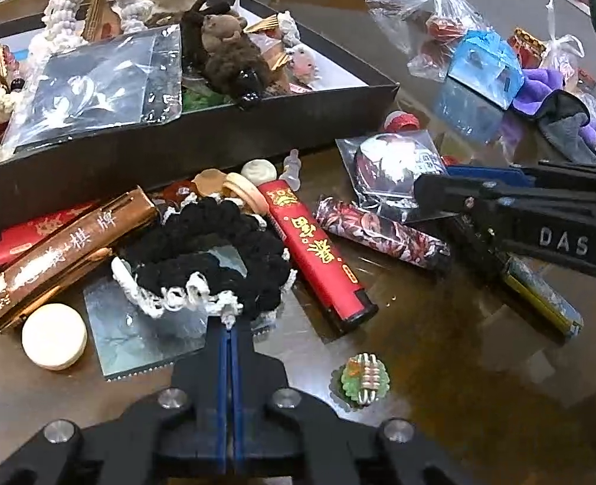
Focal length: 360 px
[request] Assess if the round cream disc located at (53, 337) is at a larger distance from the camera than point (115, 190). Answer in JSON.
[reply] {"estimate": false}
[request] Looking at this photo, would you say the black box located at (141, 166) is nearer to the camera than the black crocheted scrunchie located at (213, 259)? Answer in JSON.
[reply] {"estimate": false}
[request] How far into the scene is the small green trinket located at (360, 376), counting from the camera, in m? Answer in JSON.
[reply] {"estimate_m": 0.131}
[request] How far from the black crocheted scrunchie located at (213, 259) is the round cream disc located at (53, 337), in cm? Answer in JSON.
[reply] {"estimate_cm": 6.5}
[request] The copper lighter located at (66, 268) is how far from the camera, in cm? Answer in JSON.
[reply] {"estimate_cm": 11.2}
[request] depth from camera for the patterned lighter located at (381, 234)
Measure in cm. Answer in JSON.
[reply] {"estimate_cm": 17.8}
